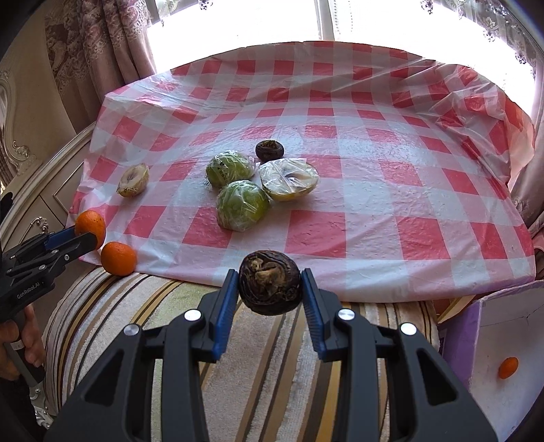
need distance pixel x=194, y=288 to pixel x=308, y=213
[A] 20.0 cm [B] 13.7 cm [C] 42.3 cm [D] 29.1 cm
=> B
Need depth of pixel x=194, y=288 from the camera.
[A] 8.3 cm [B] 37.5 cm [C] 17.7 cm [D] 3.9 cm
=> C
depth check: pixel x=308, y=213 vs pixel x=392, y=131, which is farther
[A] pixel x=308, y=213 [B] pixel x=392, y=131
=> B
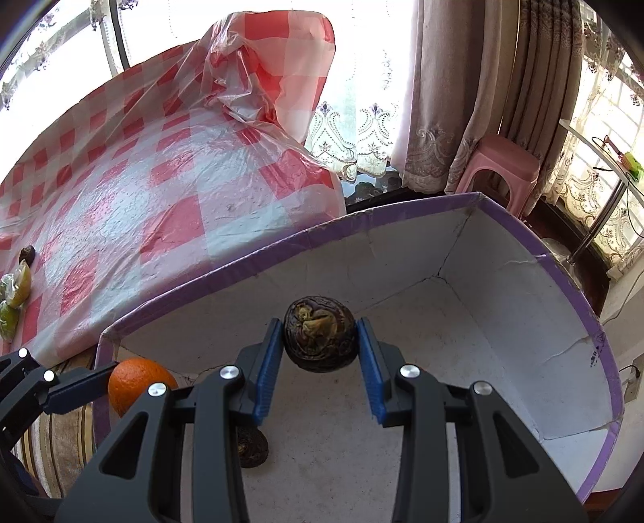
need distance pixel x=223, y=340 to pixel x=161, y=391
[A] 19.2 cm [B] 11.9 cm
=> B
Need depth of pixel x=455, y=311 from the camera.
[A] 11.4 cm [B] 46.0 cm [C] 5.7 cm [D] 22.9 cm
=> D
depth check: pixel x=512, y=312 vs pixel x=369, y=145, which is farther
[A] pixel x=369, y=145 [B] pixel x=512, y=312
=> A
